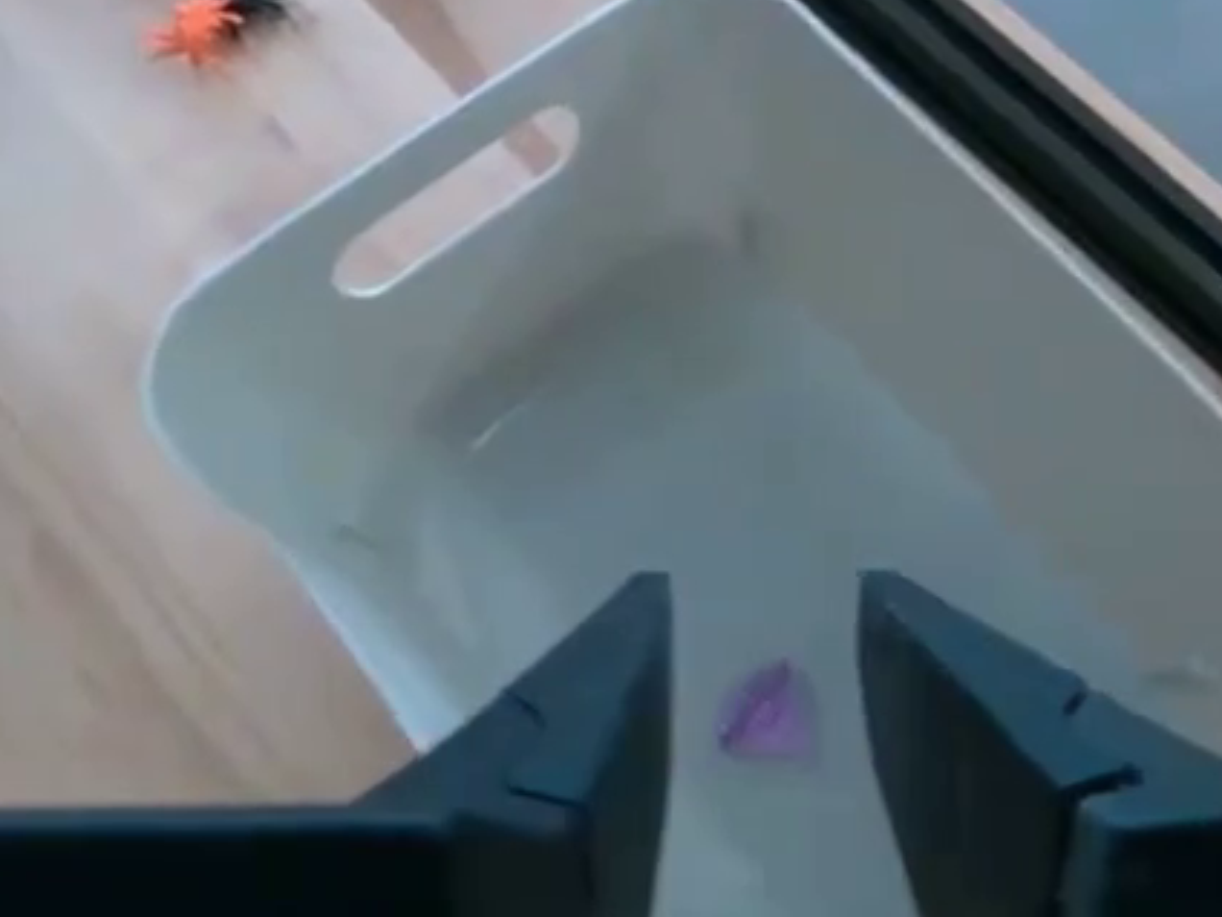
**need width of the small purple trinket at (765, 728)**
2.1 cm

**Tell me the distance from the viewpoint to the small purple trinket at (765, 728).
1: 21.4 cm
2: 9.9 cm**
1

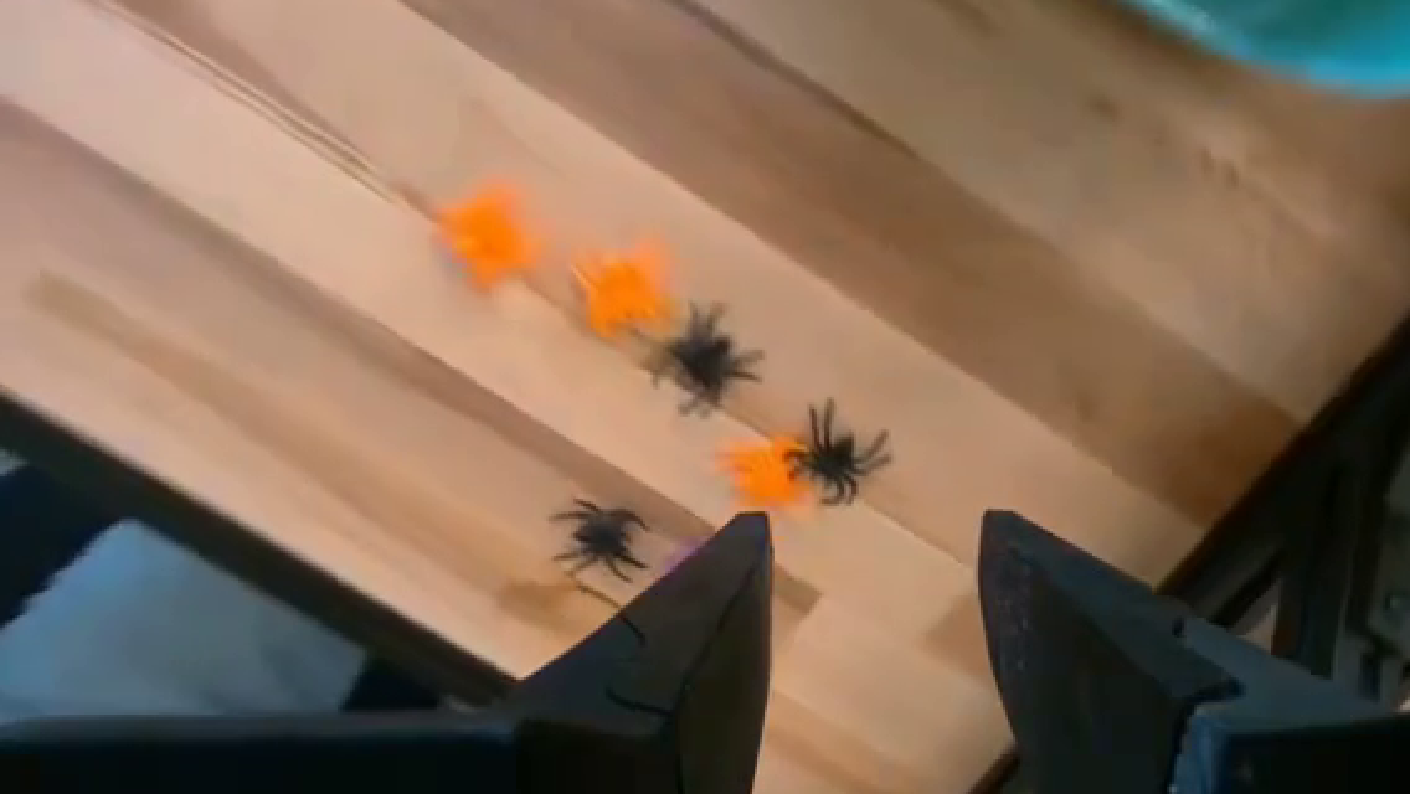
**need width of the orange plastic spider at (621, 274)
1: 2.4 cm
2: 4.1 cm
3: 12.4 cm
4: 7.2 cm**
1

**Tell me the distance from the viewpoint to the orange plastic spider at (621, 274).
1: 24.2 cm
2: 49.4 cm
3: 11.9 cm**
1

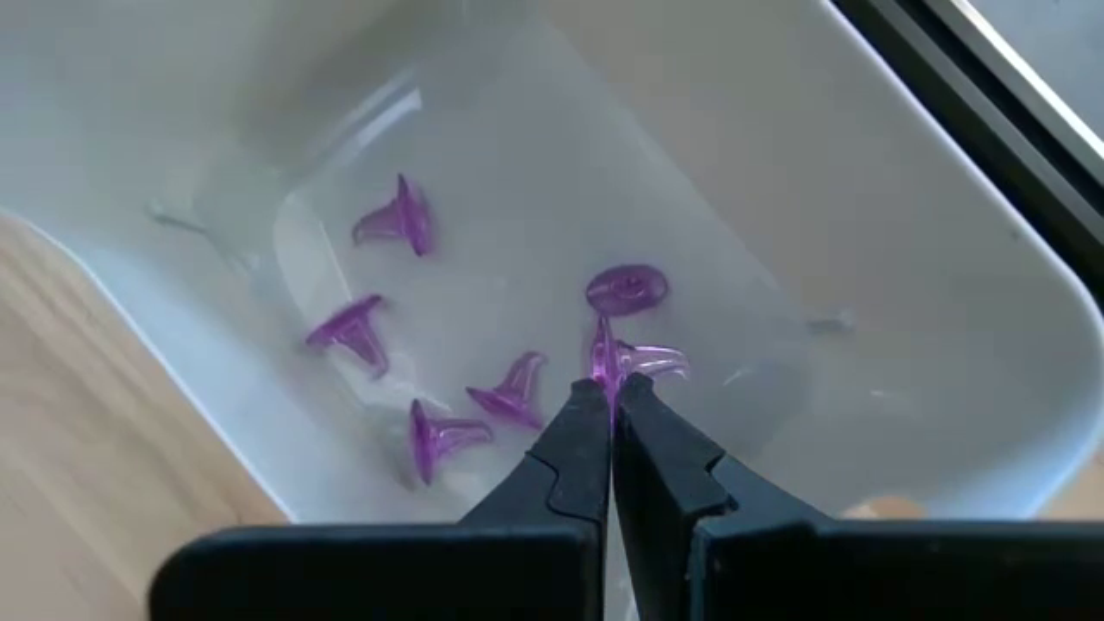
**need width of the small translucent purple plastic trinket at (627, 290)
1: 5.9 cm
2: 1.5 cm
3: 3.0 cm**
2

**Tell me the distance from the viewpoint to the tiny purple plastic trinket at (347, 328).
1: 16.7 cm
2: 45.1 cm
3: 74.1 cm
4: 27.4 cm**
1

